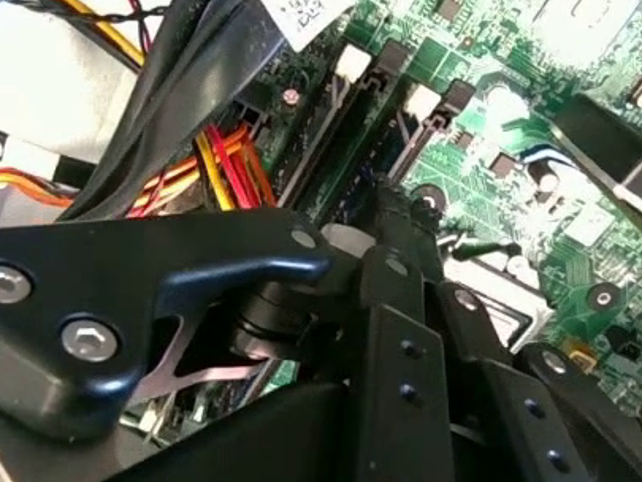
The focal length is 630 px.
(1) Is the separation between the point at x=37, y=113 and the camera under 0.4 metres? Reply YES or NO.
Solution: YES
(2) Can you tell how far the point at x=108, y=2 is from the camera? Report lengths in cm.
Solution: 17.5 centimetres
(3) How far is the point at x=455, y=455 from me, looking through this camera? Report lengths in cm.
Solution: 8.5 centimetres
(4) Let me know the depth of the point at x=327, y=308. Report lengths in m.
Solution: 0.111 metres
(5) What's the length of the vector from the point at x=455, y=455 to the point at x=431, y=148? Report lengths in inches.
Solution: 4.8 inches
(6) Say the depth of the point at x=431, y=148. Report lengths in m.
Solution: 0.190 metres
